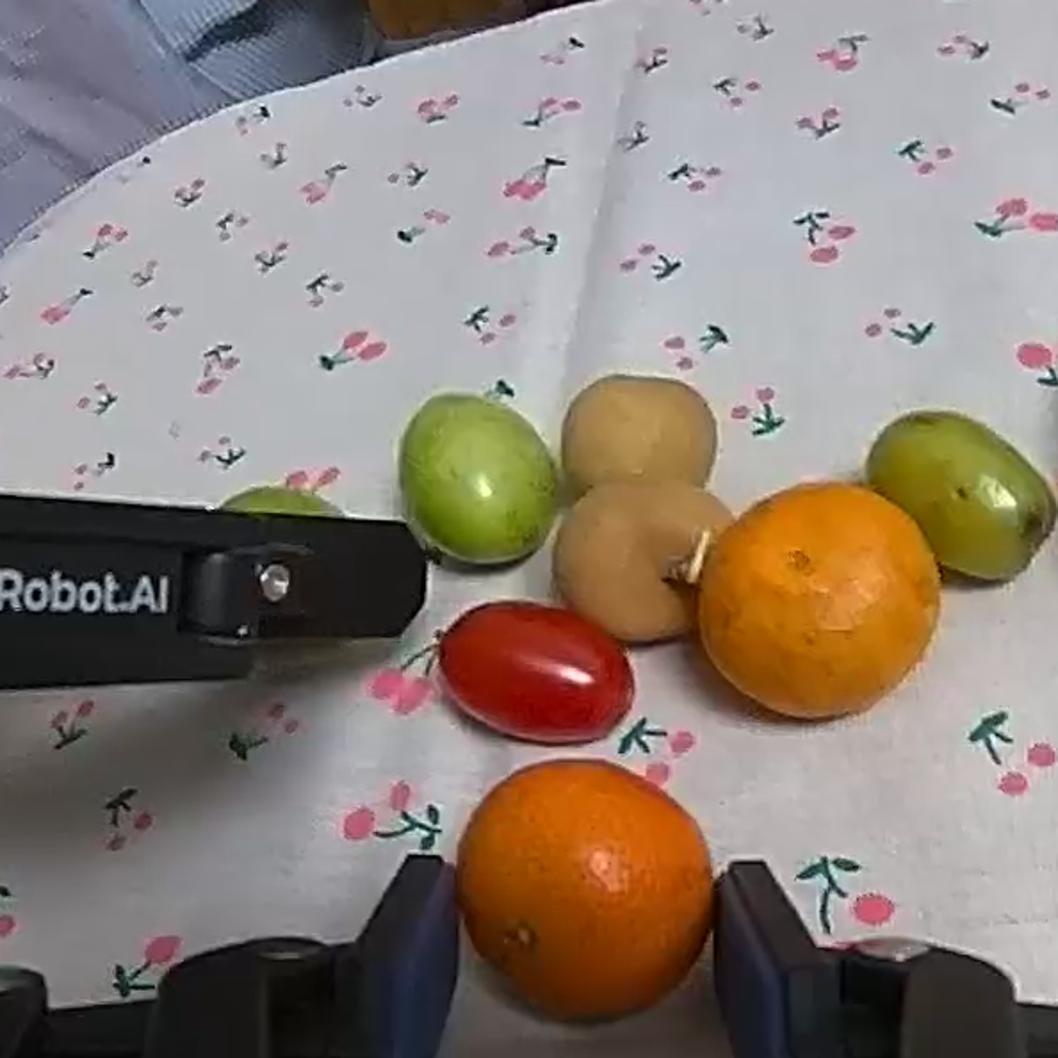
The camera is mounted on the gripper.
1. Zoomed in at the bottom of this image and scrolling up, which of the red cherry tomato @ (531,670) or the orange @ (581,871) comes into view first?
The orange.
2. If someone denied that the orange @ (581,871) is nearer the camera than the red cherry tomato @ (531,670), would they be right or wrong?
Wrong.
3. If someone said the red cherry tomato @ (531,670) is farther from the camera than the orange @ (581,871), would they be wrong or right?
Right.
